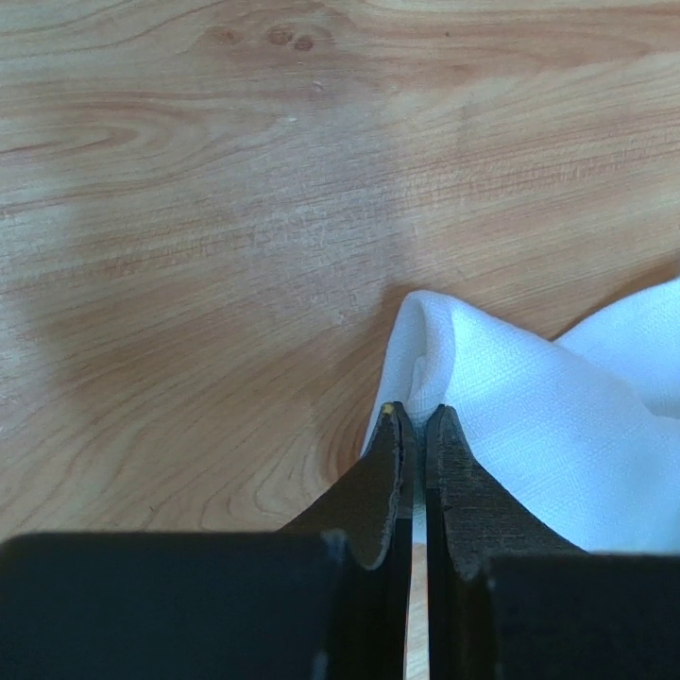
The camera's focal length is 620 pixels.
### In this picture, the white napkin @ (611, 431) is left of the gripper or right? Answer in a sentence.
To line up with the white napkin @ (611, 431), the gripper must shift right.

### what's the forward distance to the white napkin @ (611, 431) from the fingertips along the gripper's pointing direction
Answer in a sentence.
Measured along the approach axis, the fingertips are short of the white napkin @ (611, 431) by 1.3 cm.

